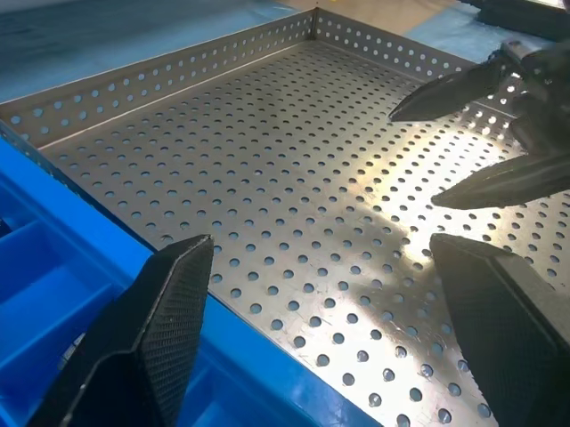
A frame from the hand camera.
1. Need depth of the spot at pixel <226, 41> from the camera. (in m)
It's roughly 0.375 m from the lens.
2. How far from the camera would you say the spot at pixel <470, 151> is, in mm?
Estimated at 327 mm.
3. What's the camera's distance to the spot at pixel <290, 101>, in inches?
Maybe 14.3 in.
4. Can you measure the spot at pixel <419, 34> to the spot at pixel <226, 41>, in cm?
Best guess: 33.7 cm.
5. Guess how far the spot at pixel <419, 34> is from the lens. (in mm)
Around 544 mm.
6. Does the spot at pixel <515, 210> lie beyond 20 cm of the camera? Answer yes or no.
yes
